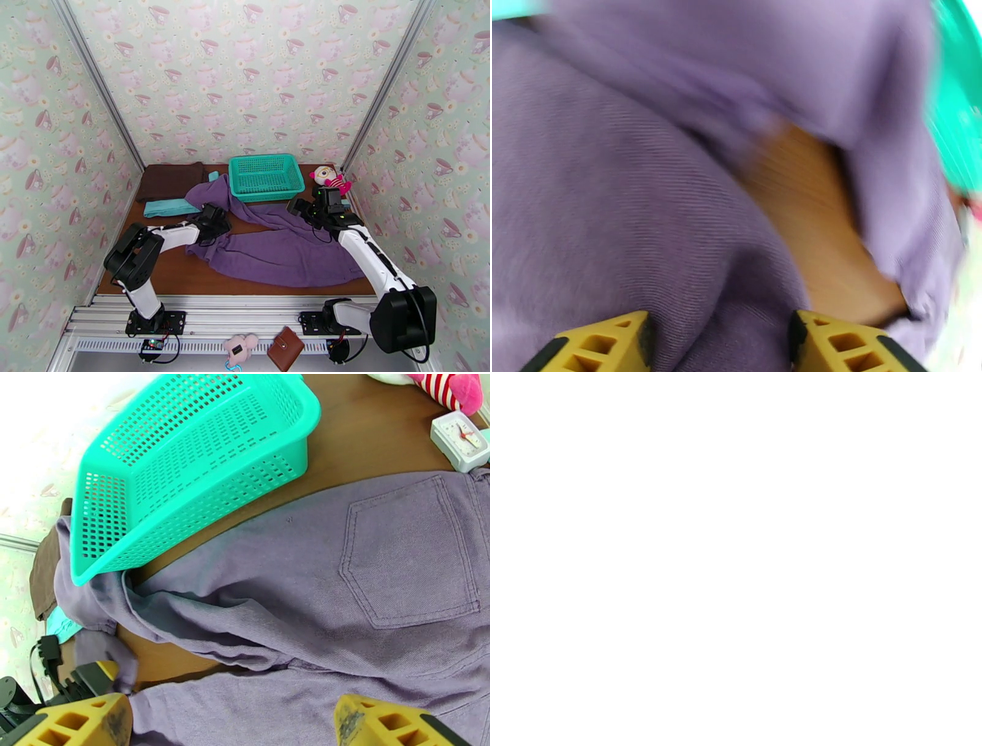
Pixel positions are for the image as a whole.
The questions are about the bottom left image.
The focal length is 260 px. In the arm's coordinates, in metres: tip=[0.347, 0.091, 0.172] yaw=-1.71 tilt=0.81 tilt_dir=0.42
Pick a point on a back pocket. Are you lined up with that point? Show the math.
Back pocket: at (410, 557)
Where the gripper would land if lowered straight down: (321, 660)
Offset right in the picture ≈ 0.090 m
Offset up in the picture ≈ 0.086 m
Picture right, in the arm's axes = (cos(yaw), sin(yaw)) = (cos(-1.71), sin(-1.71)) = (-0.139, -0.990)
Picture up, in the arm's axes = (-sin(yaw), cos(yaw)) = (0.990, -0.139)
Move = offset right * picture right + offset up * picture up = 0.090 * (-0.139, -0.990) + 0.086 * (0.990, -0.139) = (0.073, -0.101) m
Goal = tip + move = (0.347, 0.091) + (0.073, -0.101) = (0.420, -0.010) m
Length of the move = sqrt(0.073^2 + (-0.101)^2) = 0.125 m
Lined up (within 0.02 m)? 0.125 >= 0.02, so no
